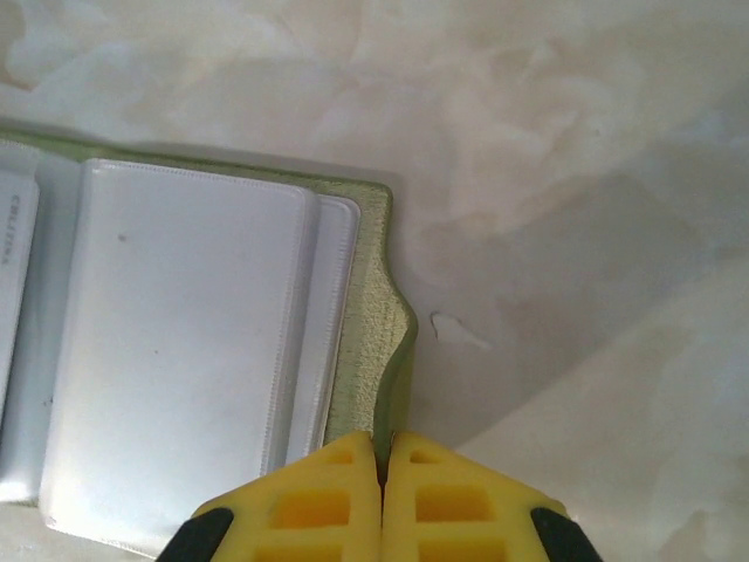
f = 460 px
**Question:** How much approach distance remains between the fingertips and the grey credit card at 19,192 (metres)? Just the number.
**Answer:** 0.049

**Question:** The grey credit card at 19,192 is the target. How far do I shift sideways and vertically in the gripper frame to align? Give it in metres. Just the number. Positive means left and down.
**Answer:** (0.093, -0.043)

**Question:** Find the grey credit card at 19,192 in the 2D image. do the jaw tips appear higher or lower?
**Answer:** lower

